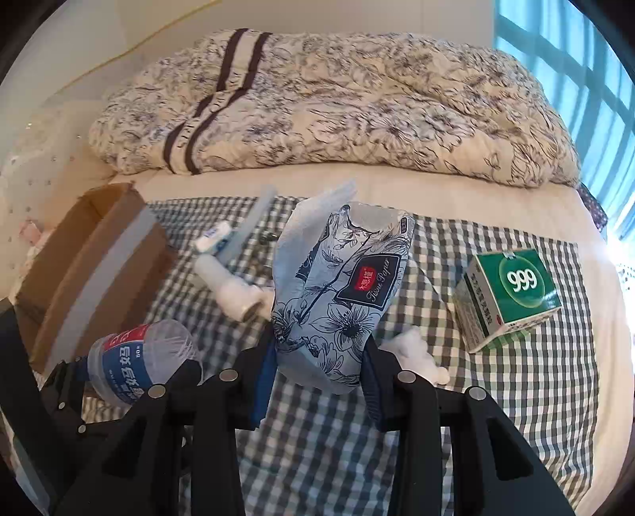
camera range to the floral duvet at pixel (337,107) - 16.7 inches
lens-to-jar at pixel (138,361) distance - 4.6 inches
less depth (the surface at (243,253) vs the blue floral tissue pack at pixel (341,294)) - the blue floral tissue pack at pixel (341,294)
